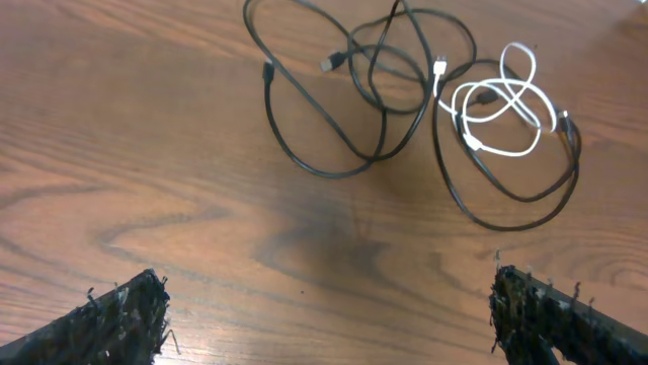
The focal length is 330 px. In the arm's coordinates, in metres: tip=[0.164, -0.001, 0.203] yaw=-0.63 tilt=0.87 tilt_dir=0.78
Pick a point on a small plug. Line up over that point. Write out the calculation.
Small plug: pixel (336, 60)
Spot straight below the gripper: (276, 319)
Gap right in the picture ≈ 0.053 m
Gap up in the picture ≈ 0.290 m
Picture right, in the arm's axes = (cos(yaw), sin(yaw)) = (cos(-0.63), sin(-0.63)) = (0.808, -0.589)
Picture up, in the arm's axes = (-sin(yaw), cos(yaw)) = (0.589, 0.808)
Move = gap right × picture right + gap up × picture up = 0.053 × (0.808, -0.589) + 0.290 × (0.589, 0.808) = (0.214, 0.203) m
Goal = tip + move = (0.164, -0.001) + (0.214, 0.203) = (0.378, 0.202) m
Length of the move = √(0.214² + 0.203²) = 0.295 m
Lined up to begin with (within 0.02 m)? 0.295 ≥ 0.02, so no
